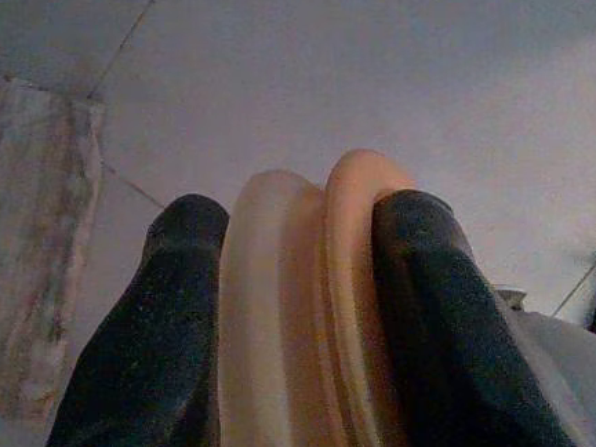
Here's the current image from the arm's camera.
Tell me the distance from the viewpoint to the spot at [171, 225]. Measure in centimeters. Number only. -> 8.5
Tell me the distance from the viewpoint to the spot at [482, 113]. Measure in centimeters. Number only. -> 64.5
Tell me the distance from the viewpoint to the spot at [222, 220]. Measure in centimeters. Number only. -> 9.0
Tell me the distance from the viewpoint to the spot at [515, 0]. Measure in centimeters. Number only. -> 62.3
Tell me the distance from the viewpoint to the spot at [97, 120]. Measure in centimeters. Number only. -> 64.7
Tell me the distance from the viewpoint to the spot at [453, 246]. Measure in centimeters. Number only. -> 7.6
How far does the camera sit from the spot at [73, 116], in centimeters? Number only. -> 64.6
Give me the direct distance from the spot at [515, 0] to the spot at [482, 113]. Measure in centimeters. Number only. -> 12.8
